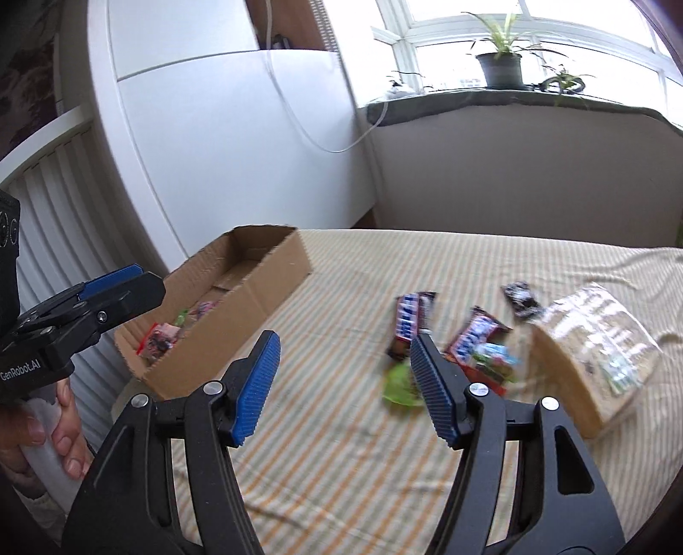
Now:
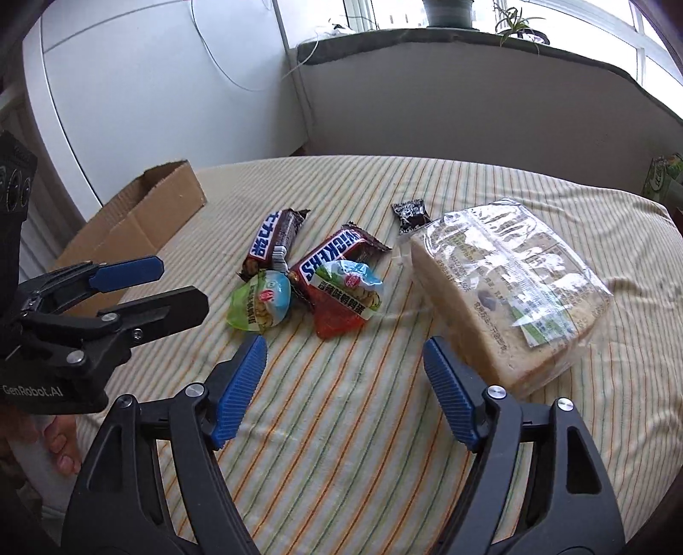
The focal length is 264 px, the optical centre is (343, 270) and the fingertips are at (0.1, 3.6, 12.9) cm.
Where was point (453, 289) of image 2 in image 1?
[570, 362]
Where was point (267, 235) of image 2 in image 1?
[409, 318]
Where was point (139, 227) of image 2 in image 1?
[254, 294]
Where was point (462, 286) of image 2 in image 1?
[577, 360]
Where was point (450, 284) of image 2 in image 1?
[568, 359]
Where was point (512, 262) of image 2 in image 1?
[605, 339]
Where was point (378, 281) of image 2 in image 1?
[512, 359]
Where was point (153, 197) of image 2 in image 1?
[267, 264]
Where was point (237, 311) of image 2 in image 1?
[397, 389]
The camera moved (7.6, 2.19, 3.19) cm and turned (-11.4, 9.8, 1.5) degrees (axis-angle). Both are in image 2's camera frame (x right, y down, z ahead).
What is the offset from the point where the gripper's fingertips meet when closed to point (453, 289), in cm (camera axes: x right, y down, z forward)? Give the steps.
Same point in image 1: (570, 362)
Lens distortion: too large to triangulate
Depth ≈ 11.7 cm
Right of the camera ≈ 5.2 cm
Down from the camera ≈ 0.9 cm
Offset = (right, down, depth) − fingertips = (5.2, 0.9, 11.7) − (0.1, 3.6, 12.9) = (5.1, -2.7, -1.2) cm
Would the fingertips close on that exact spot? no
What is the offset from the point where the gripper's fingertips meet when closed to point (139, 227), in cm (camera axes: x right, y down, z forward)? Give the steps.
Same point in image 1: (254, 294)
Lens distortion: too large to triangulate
Depth ≈ 21.3 cm
Right of the camera ≈ -21.3 cm
Down from the camera ≈ -4.5 cm
Offset = (right, down, depth) − fingertips = (-21.3, -4.5, 21.3) − (0.1, 3.6, 12.9) = (-21.4, -8.1, 8.4) cm
Would the fingertips close on that exact spot? no
